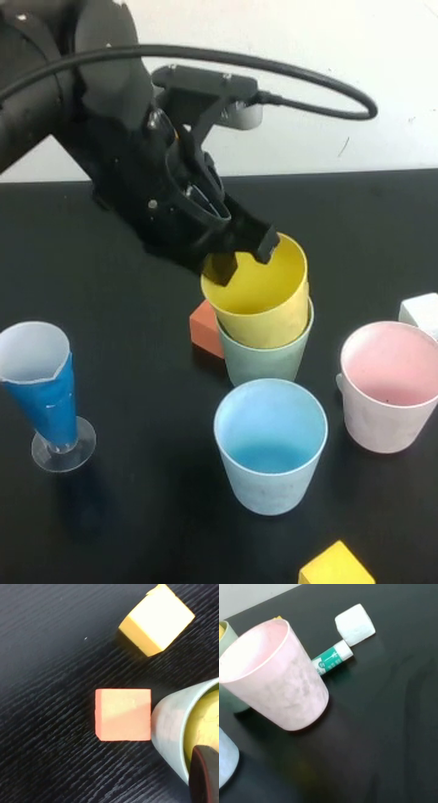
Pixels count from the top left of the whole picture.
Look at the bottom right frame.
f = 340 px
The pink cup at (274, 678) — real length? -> About 0.096 metres
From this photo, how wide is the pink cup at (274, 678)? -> About 0.062 metres
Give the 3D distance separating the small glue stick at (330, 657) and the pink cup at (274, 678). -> About 0.086 metres
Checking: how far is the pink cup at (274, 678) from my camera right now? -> About 0.247 metres
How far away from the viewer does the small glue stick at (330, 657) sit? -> About 0.325 metres
